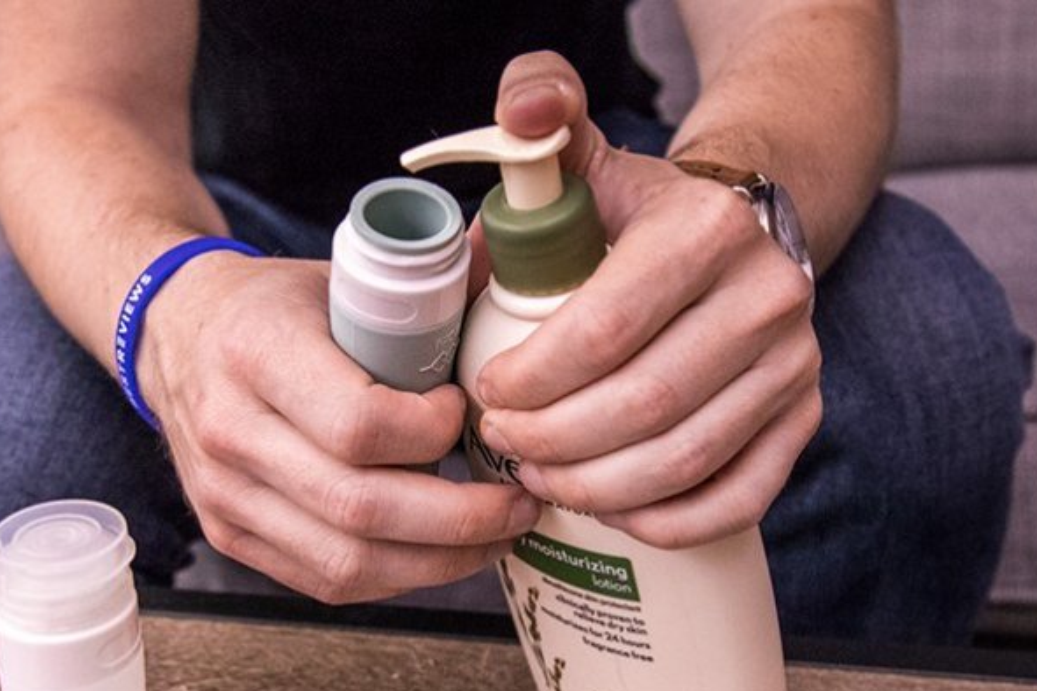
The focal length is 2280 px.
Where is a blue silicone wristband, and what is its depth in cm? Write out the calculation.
Pixel: (143, 302)
Edges: (118, 386), (197, 237)
Size in the image = √((197 - 118)² + (386 - 237)²) = 169 px
Physical size ≈ 6.0 cm
Distance from the camera = focal length · physical size / size in the image = 2280 · 6.0 / 169 = 80.9 cm
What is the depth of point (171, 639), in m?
0.825
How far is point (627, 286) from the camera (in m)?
0.644
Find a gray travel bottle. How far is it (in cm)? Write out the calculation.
Pixel: (400, 283)
Edges: (400, 178), (400, 388)
Size in the image = 388 - 178 = 210 px
Physical size ≈ 5.9 cm
Distance from the camera = focal length · physical size / size in the image = 2280 · 5.9 / 210 = 64.1 cm
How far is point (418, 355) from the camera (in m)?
0.659
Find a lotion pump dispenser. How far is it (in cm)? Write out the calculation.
Pixel: (529, 209)
Edges: (467, 132), (583, 281)
Size in the image = √((583 - 467)² + (281 - 132)²) = 189 px
Physical size ≈ 5.4 cm
Distance from the camera = focal length · physical size / size in the image = 2280 · 5.4 / 189 = 65.1 cm
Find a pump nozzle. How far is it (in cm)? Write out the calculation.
Pixel: (506, 156)
Edges: (399, 156), (557, 169)
Size in the image = √((557 - 399)² + (169 - 156)²) = 159 px
Physical size ≈ 4.4 cm
Distance from the camera = focal length · physical size / size in the image = 2280 · 4.4 / 159 = 63.1 cm
